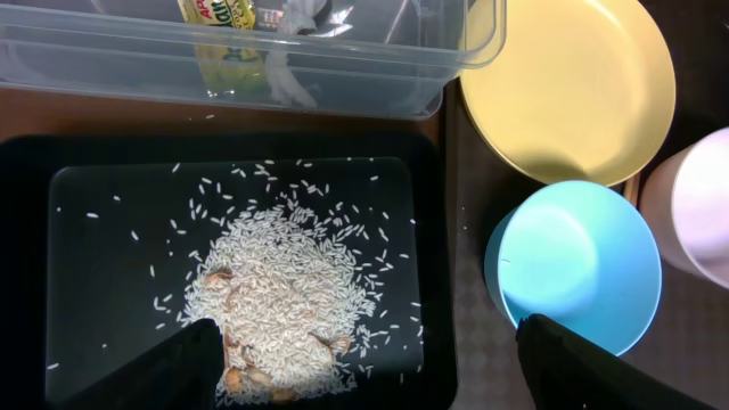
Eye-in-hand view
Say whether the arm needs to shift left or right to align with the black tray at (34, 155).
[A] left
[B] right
A

